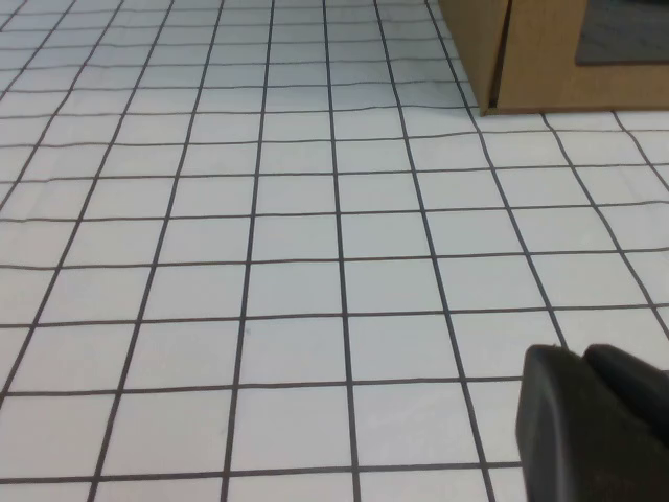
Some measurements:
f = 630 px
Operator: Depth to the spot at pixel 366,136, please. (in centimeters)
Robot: about 42.1 cm
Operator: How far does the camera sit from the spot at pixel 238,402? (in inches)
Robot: about 10.4 in
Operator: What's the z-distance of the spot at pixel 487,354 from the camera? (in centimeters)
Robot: about 27.9 cm
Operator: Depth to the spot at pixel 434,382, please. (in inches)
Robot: about 10.6 in
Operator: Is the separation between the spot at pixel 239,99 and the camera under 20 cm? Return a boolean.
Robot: false
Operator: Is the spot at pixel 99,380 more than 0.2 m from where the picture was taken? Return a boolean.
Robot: true
